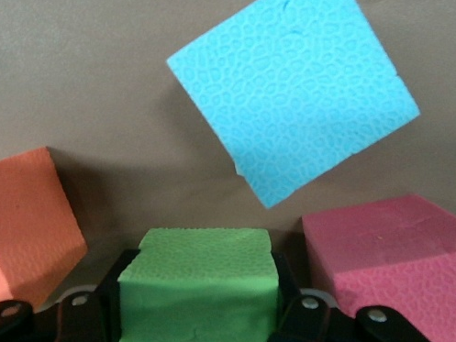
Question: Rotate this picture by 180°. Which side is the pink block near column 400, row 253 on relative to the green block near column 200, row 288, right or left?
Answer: left

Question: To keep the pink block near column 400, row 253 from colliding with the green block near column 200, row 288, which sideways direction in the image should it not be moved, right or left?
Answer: left

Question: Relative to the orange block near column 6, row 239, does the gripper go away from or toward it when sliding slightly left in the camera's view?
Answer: toward

